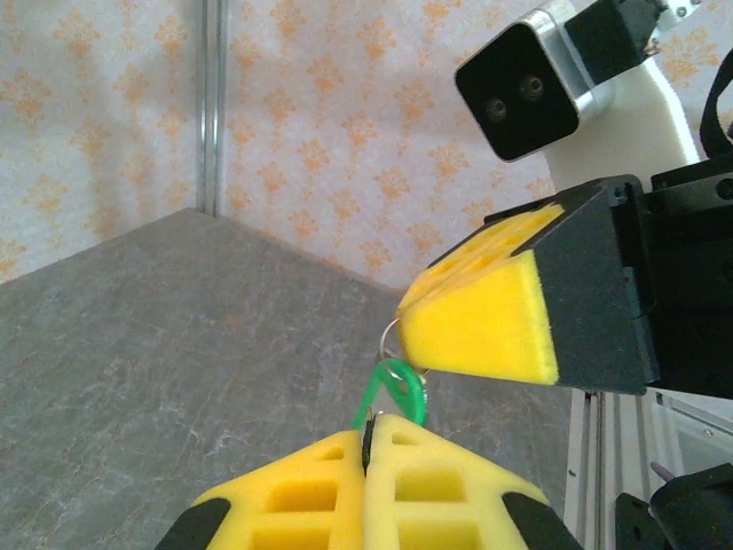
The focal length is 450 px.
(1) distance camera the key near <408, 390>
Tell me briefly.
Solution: 124 millimetres from the camera.
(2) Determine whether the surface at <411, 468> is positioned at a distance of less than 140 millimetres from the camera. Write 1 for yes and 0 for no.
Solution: 1
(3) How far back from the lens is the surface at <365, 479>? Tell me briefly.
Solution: Roughly 70 millimetres.
